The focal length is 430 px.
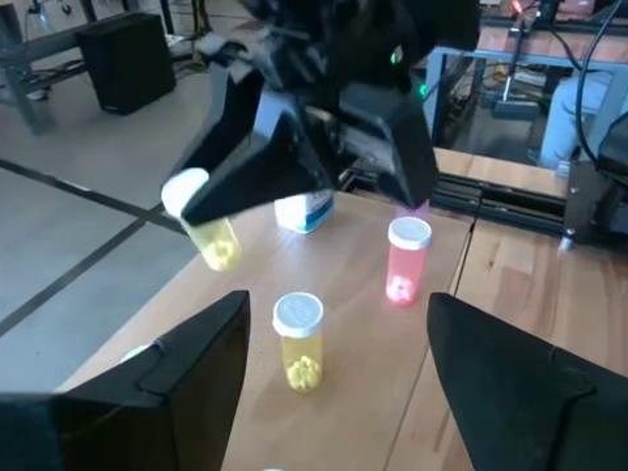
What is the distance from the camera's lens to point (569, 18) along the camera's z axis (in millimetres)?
1340

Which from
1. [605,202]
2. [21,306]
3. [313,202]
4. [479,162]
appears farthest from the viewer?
[21,306]

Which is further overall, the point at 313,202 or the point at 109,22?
the point at 109,22

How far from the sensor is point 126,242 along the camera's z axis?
188.3 cm

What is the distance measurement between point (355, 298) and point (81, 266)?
70.53 inches

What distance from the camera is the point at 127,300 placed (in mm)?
1618

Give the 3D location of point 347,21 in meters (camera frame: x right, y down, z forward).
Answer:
(0.016, -0.101, 0.199)

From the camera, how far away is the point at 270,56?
0.198 m

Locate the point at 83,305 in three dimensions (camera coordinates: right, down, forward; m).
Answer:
(-0.889, 0.269, 1.608)

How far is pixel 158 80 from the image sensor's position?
3112 mm

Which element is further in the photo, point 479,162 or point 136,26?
point 136,26

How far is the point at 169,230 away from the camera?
1.941m

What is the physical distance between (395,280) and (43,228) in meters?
2.168

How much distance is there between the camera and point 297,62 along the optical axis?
201mm

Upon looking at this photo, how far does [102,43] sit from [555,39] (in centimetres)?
253.3

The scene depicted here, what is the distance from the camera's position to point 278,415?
23.9 centimetres

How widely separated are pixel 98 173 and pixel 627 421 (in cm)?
265.2

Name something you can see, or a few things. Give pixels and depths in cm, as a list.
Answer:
- pink bottle (407, 261): 27.7 cm
